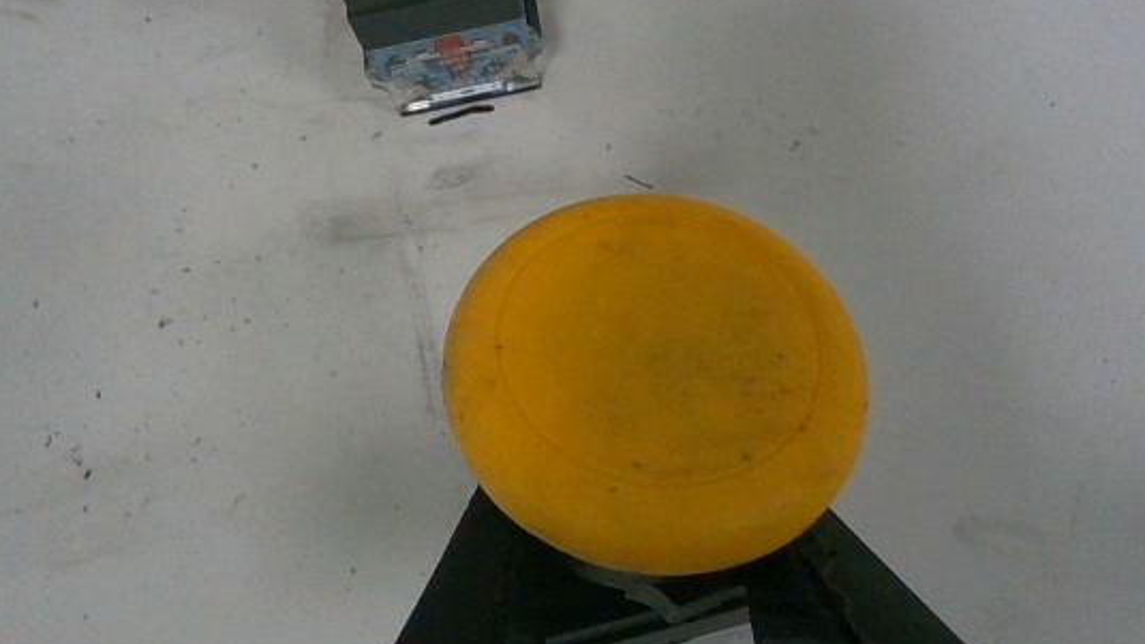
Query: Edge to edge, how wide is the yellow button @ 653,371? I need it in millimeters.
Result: 37 millimeters
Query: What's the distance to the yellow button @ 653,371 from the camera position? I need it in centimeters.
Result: 7.2 centimeters
